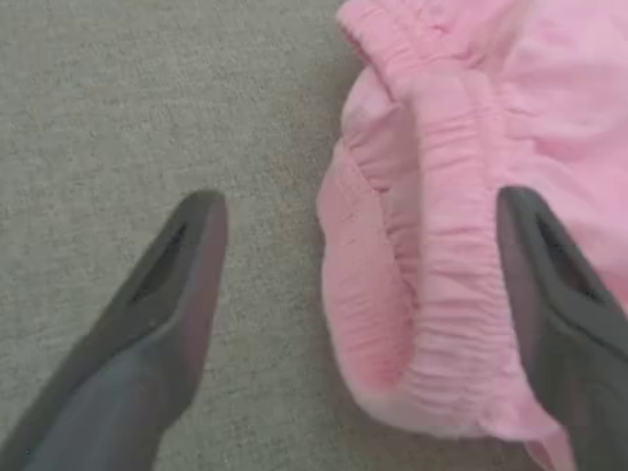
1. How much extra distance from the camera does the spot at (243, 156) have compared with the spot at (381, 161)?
3.8 cm, approximately.
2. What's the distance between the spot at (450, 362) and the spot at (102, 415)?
It's about 7.1 cm.
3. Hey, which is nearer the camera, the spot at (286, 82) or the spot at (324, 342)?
The spot at (324, 342), by the look of it.
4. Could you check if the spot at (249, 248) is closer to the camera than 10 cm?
no
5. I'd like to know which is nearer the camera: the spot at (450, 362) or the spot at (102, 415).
the spot at (102, 415)
